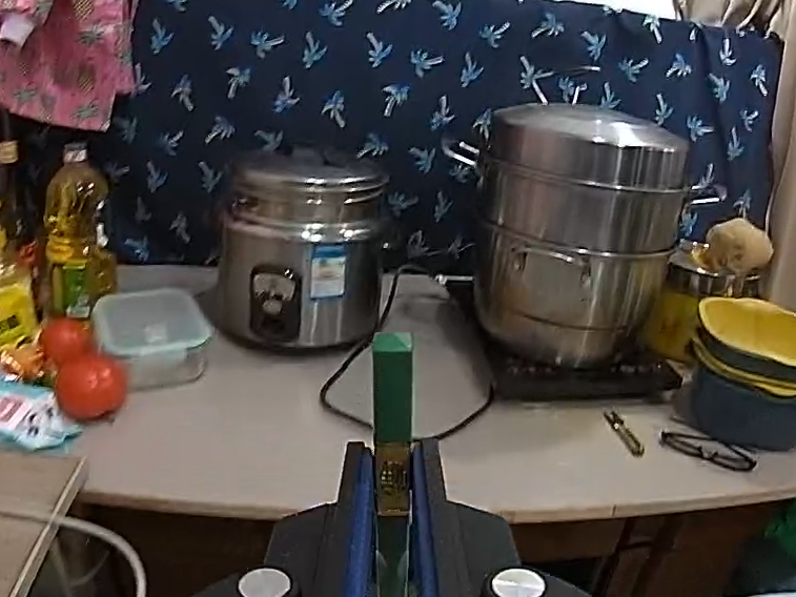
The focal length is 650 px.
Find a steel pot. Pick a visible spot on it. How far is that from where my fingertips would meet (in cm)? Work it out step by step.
Where the fingertips would meet: pixel (390, 459), depth: about 13.1 cm
Steel pot: pixel (556, 304), depth: about 80.5 cm
Forward = object depth - fingertip depth = 80.5 - 13.1 = 67.4 cm
Right of the fingertips: about 21.0 cm
Down from the fingertips: about -1.8 cm
Distance = sqrt(forward^2 + right^2 + down^2) = sqrt(67.4^2 + 21.0^2 + (-1.8)^2) = 70.6 cm
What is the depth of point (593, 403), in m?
0.86
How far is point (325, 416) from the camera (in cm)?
78.1
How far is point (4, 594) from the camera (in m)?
0.42
